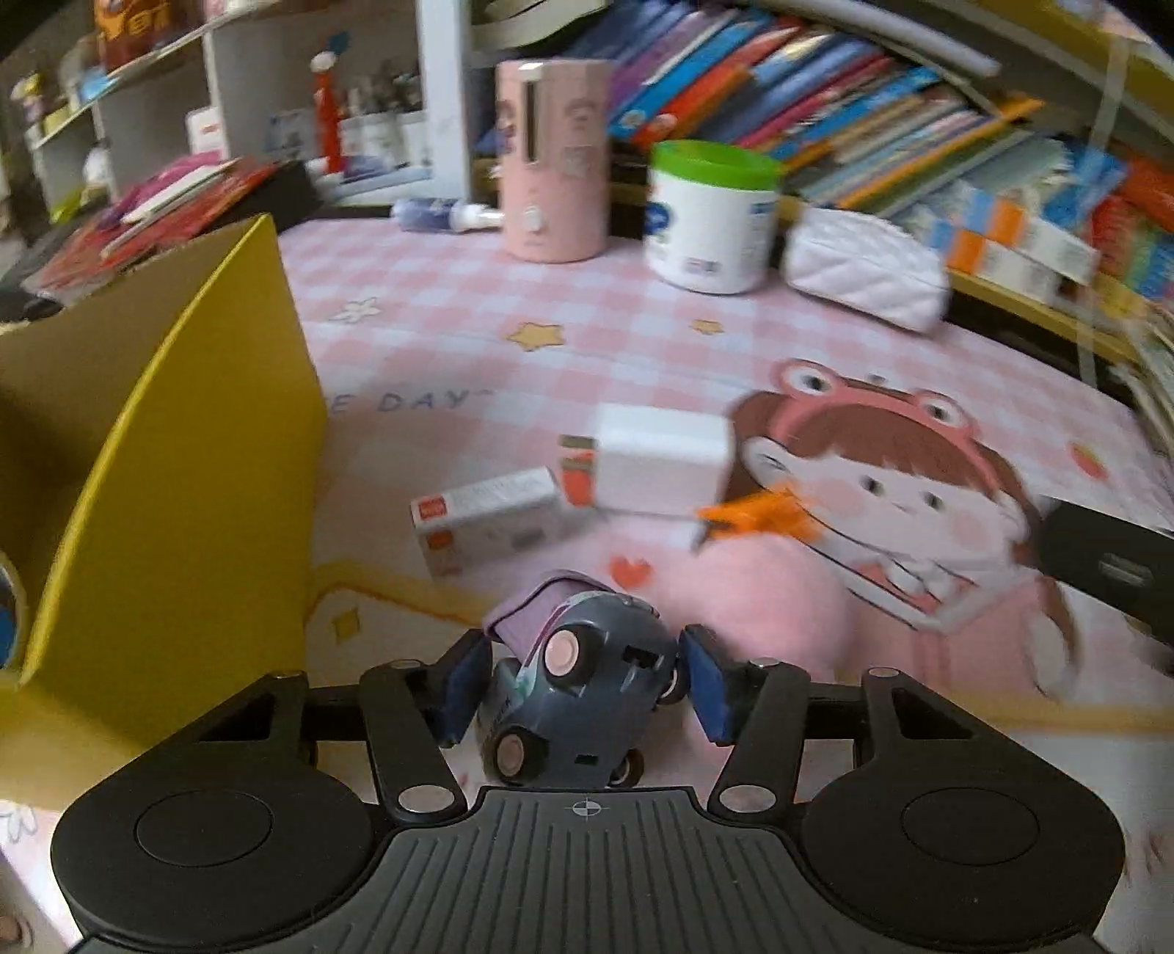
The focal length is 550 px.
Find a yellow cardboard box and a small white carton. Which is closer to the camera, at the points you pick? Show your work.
Yellow cardboard box: at (183, 477), depth: about 11.7 cm
Small white carton: at (488, 518), depth: about 19.8 cm
Compare the depths: 11.7 < 19.8
Closer to the camera: yellow cardboard box
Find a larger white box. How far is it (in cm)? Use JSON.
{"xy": [660, 459], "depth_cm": 20.6}
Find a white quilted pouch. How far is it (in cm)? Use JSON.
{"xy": [863, 268], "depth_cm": 33.5}
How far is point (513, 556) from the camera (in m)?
0.219
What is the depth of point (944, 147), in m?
0.343
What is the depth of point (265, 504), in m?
0.174
